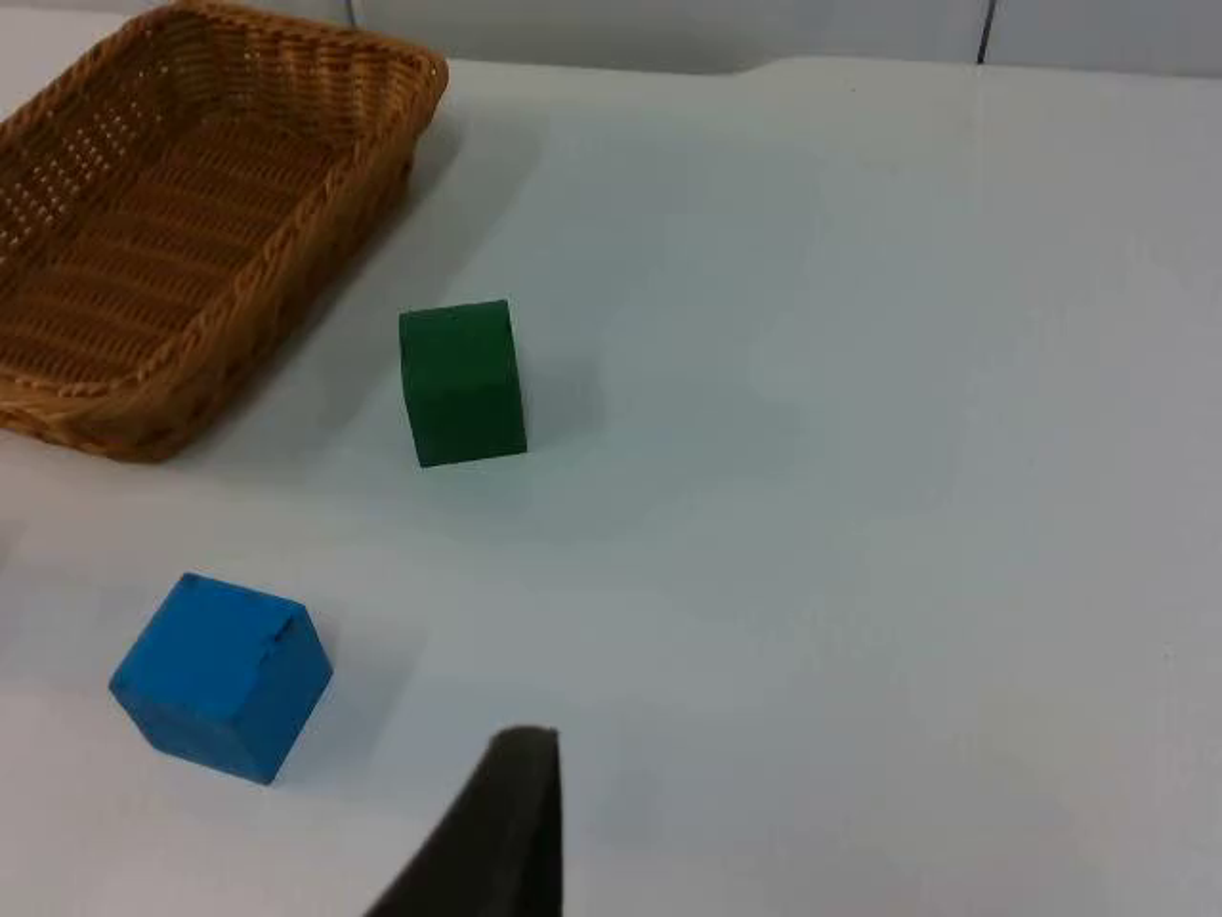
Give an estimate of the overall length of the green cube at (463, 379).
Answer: 68 mm
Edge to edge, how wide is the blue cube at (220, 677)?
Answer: 66 mm
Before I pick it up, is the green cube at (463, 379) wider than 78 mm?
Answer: no
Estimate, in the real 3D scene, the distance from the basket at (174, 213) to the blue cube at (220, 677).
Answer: 326 mm
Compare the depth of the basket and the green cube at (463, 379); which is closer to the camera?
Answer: the green cube
